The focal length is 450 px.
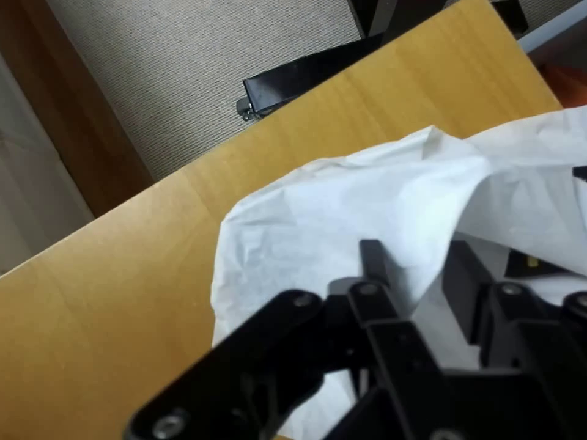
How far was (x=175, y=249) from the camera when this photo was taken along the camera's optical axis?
0.745 ft

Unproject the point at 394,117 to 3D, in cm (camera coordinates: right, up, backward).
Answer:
(5.3, 5.4, -23.2)

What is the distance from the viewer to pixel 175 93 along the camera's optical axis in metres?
1.046

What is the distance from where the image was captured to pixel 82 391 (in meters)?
0.221

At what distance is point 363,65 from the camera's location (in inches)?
9.32

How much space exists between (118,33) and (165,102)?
19.9 cm

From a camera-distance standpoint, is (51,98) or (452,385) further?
(51,98)

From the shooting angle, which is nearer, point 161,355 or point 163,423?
point 163,423

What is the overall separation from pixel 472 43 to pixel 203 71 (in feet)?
2.948

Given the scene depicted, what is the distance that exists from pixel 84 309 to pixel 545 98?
10.24 inches

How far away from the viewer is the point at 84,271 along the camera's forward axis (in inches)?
8.95

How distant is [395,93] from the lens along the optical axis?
0.234m

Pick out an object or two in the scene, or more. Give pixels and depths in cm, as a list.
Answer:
- bench (89,305): 22.5 cm

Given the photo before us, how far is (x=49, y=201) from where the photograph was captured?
869mm

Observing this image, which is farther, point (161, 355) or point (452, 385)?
point (161, 355)

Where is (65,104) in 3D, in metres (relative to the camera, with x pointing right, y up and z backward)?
(-0.511, 0.261, -1.059)

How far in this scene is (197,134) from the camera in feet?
3.387

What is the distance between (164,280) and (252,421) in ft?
0.499
